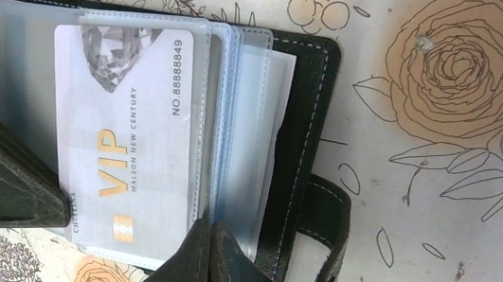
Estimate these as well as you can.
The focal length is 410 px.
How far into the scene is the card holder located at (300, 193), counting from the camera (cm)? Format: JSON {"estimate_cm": 14}
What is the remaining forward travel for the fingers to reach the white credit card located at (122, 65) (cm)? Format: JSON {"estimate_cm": 4}
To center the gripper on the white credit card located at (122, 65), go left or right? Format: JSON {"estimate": "left"}
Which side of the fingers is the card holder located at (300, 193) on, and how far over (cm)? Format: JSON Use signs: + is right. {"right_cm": 3}
